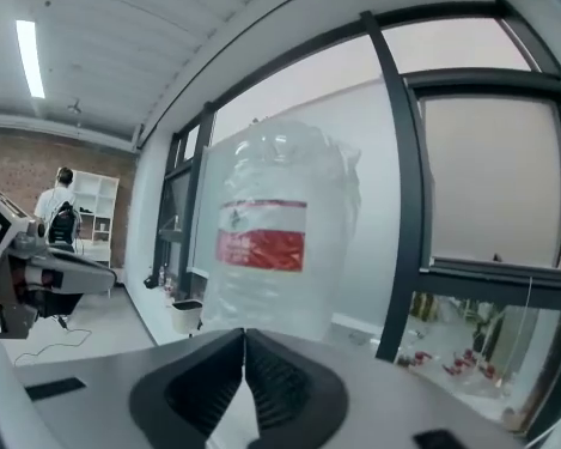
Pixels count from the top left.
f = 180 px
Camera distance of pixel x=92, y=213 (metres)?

1.964

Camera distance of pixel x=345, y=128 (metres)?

0.903

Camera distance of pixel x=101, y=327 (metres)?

1.148

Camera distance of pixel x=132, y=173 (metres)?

2.592

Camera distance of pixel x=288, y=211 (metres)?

0.256

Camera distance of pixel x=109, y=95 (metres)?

1.524

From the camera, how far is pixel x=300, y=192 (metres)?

0.263

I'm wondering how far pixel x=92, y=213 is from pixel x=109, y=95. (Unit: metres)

1.858

